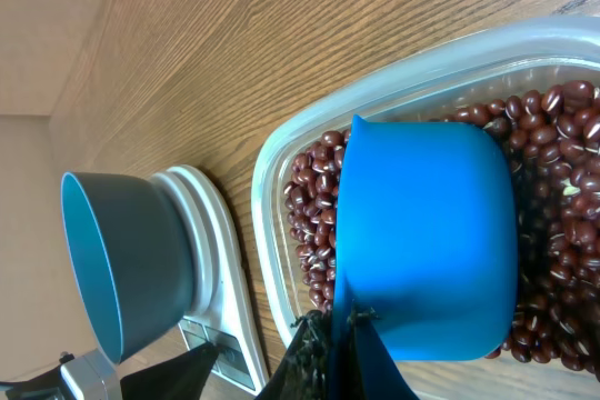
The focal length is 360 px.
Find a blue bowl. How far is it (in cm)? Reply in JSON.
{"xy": [127, 243], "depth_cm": 25.6}
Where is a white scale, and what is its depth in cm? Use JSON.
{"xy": [219, 322], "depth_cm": 33.6}
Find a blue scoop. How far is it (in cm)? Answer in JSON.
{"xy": [426, 231], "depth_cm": 8.8}
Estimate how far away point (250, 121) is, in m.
0.284
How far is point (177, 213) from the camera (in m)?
0.306
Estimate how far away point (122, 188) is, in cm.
28.4
